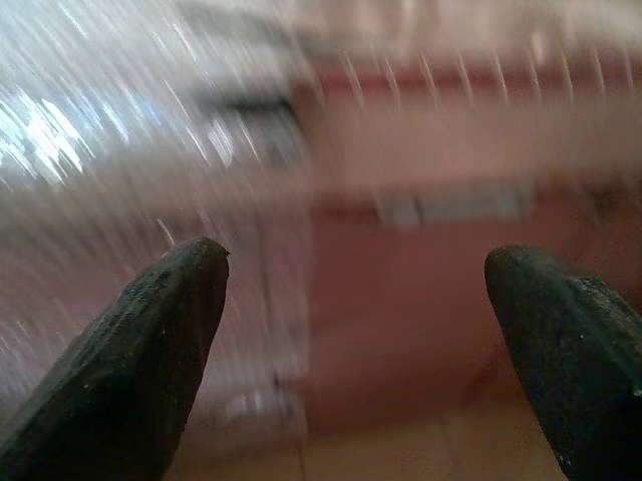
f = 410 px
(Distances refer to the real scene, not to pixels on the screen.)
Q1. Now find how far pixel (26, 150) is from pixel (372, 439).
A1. Estimated: 33.6 inches.

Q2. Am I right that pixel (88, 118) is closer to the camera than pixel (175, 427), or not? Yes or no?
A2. No.

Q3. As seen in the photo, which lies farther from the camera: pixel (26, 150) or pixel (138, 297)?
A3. Pixel (26, 150), by depth.

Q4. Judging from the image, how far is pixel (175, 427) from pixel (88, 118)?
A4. That's roughly 6.8 inches.

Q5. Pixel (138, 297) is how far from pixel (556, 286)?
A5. ~3.0 inches

